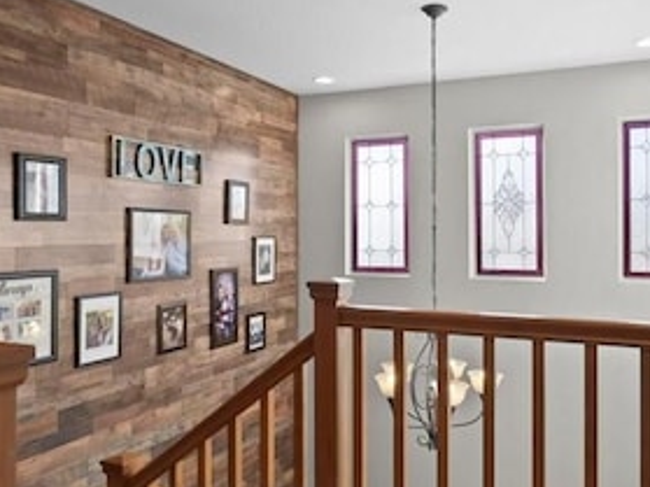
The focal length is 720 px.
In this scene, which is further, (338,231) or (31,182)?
(338,231)

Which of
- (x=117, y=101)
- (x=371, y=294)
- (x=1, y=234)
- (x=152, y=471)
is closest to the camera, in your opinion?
(x=152, y=471)

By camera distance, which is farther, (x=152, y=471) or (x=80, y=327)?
(x=80, y=327)

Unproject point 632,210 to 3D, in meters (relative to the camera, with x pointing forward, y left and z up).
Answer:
(5.19, -2.27, 0.24)

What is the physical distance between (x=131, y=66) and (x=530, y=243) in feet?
10.4

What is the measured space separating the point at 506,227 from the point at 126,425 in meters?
3.15

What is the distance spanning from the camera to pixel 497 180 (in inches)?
223

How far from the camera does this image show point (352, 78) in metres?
5.65

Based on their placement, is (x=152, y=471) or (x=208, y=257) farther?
(x=208, y=257)

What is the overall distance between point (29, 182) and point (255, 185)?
7.43ft

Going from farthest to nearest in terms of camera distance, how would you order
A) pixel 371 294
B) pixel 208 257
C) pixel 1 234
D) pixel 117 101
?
pixel 371 294
pixel 208 257
pixel 117 101
pixel 1 234

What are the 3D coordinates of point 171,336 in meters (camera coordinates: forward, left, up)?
(4.68, 0.97, -0.60)

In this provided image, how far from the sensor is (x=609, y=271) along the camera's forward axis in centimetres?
518

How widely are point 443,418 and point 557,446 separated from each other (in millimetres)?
3748

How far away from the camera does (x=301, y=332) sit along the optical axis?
6.24 m

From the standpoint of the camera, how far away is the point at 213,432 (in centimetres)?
213

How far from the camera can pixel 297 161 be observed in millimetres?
6375

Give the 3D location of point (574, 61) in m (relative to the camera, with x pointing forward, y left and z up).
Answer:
(5.07, -1.79, 1.30)

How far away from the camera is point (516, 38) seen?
4.49 metres

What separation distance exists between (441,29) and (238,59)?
59.9 inches

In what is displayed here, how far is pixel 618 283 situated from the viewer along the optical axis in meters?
5.16

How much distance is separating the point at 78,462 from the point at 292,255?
278 centimetres

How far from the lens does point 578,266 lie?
528 centimetres
